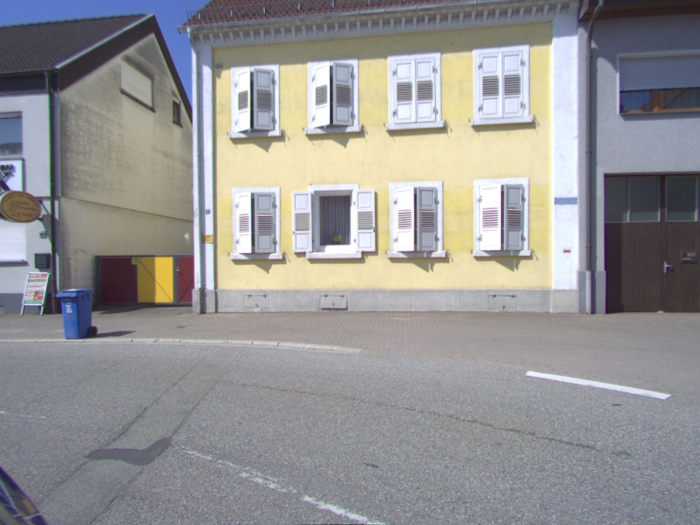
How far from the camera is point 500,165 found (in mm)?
10530

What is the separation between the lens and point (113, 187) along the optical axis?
14.1 m

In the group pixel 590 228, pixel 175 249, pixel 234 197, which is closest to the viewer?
pixel 590 228

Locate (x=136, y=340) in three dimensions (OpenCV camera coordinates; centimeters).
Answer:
(-414, 147, 841)

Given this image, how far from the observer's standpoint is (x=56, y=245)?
11784 millimetres

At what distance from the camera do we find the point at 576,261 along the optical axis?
1023 centimetres

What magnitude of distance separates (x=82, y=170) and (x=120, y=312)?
4.17m

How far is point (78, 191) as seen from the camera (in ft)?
40.8

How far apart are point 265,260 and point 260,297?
0.93 metres

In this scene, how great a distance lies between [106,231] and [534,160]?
497 inches

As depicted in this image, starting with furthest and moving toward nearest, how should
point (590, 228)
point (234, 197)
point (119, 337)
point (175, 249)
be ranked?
1. point (175, 249)
2. point (234, 197)
3. point (590, 228)
4. point (119, 337)

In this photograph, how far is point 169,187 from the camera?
1747cm

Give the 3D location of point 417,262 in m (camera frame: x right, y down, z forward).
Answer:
(1.66, 0.00, 10.76)

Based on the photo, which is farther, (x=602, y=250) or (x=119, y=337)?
(x=602, y=250)

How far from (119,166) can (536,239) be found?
1290cm

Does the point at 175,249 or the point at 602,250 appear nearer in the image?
the point at 602,250

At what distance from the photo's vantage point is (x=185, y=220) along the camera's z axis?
61.8ft

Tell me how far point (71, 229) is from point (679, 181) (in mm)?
15725

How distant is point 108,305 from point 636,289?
14.3 m

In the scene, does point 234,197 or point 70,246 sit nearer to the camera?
point 234,197

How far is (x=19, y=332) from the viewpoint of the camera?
961cm

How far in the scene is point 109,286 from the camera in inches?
513

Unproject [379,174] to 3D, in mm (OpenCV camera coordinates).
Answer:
(747, -2121, 10873)
